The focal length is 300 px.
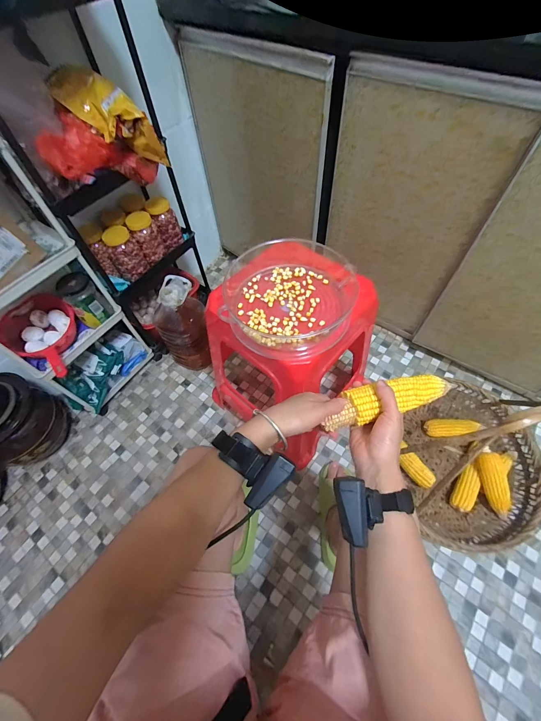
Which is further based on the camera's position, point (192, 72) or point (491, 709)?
point (192, 72)

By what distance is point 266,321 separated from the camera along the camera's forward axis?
23.53 inches

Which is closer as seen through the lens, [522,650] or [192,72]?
[522,650]

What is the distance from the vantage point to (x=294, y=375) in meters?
0.575

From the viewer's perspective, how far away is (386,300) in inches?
42.56

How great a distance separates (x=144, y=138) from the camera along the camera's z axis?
659mm

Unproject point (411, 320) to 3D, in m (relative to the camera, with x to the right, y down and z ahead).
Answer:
(0.497, -0.142, 1.055)

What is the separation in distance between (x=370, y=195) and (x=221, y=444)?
2.528 ft

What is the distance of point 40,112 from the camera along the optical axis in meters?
0.575

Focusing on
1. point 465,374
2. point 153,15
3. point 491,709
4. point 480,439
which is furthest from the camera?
point 465,374

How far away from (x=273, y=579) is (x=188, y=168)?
4.343ft

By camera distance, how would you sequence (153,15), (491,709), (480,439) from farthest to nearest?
1. (153,15)
2. (491,709)
3. (480,439)

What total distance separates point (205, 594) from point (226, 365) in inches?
32.01

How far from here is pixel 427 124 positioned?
62.0 cm

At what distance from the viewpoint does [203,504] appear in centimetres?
32.2

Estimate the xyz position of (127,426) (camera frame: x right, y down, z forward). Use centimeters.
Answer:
(-48.1, 22.1, 100.5)

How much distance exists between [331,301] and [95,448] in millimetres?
873

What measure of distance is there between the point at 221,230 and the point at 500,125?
0.994 metres

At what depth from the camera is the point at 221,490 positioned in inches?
13.21

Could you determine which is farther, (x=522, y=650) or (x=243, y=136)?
(x=243, y=136)

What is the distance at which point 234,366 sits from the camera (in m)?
1.119

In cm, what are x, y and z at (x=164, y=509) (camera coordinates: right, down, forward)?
(-11.1, 15.6, 31.4)

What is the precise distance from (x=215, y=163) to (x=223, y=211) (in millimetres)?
176
